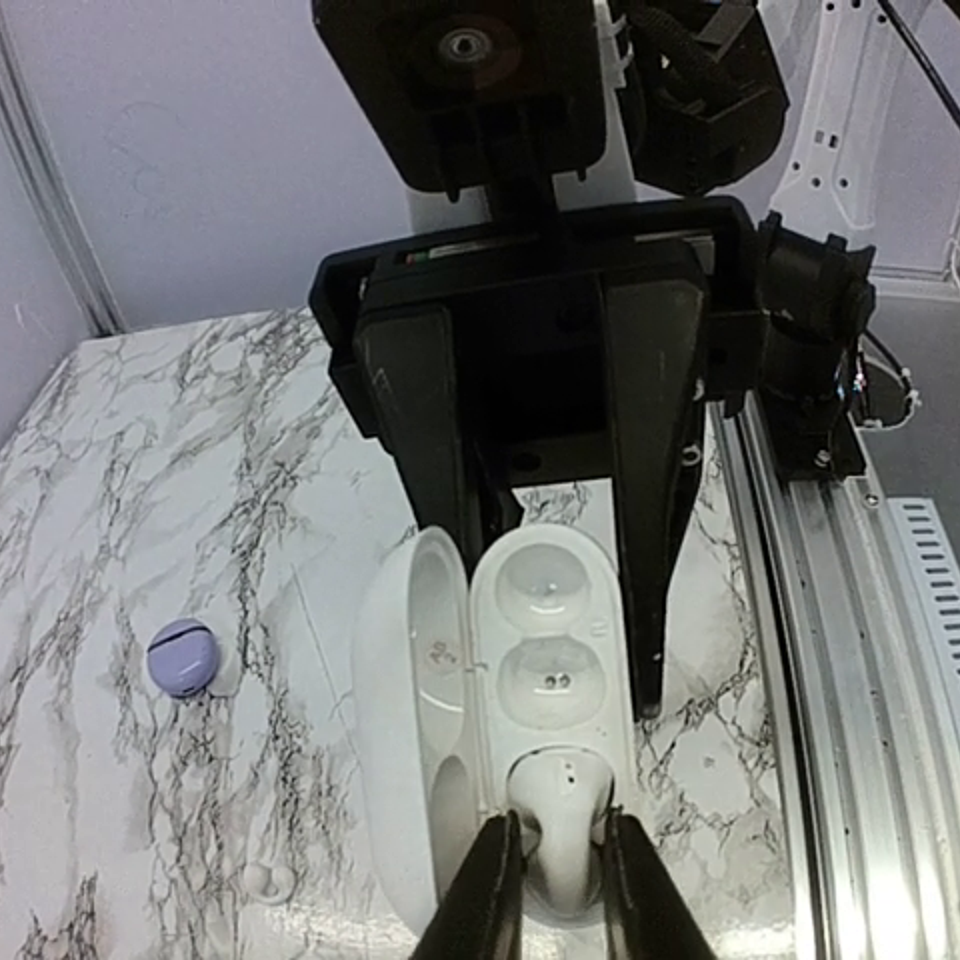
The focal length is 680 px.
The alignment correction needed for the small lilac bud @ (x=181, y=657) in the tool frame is 0.230 meters to the left and 0.154 meters down.
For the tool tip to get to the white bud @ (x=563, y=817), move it 0.000 meters to the right, 0.005 meters up and 0.002 meters forward.
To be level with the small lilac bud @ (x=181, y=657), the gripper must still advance 0.224 meters.
